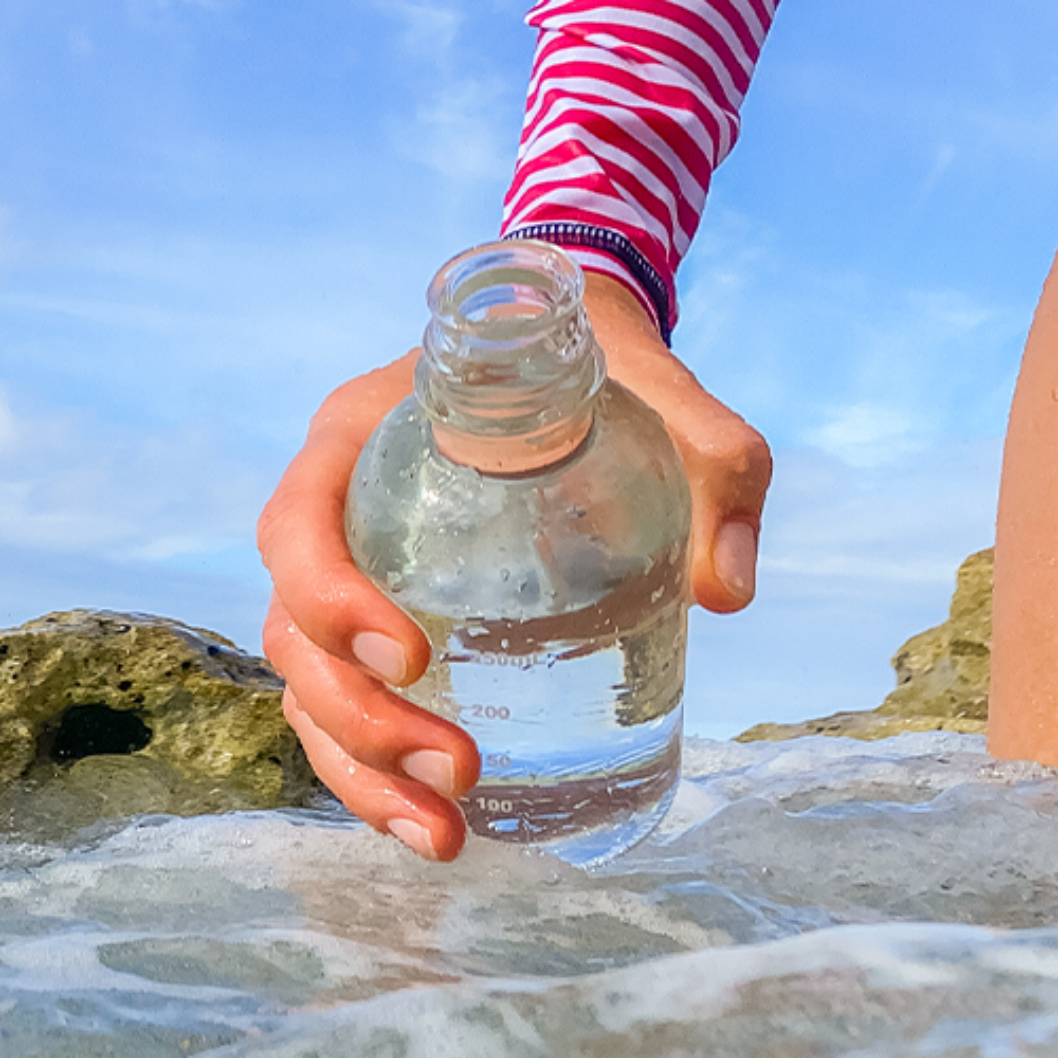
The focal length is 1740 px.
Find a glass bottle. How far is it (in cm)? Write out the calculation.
Pixel: (534, 555)
Edges: (483, 246), (593, 864)
Apparent span = √((593 - 483)² + (864 - 246)²) = 628 px
Physical span ≈ 13.0 cm
Distance from the camera = focal length × physical span / apparent span = 1740 × 13.0 / 628 = 36.0 cm
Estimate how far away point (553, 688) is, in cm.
36.6
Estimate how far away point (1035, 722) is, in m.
0.453
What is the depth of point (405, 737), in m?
0.355
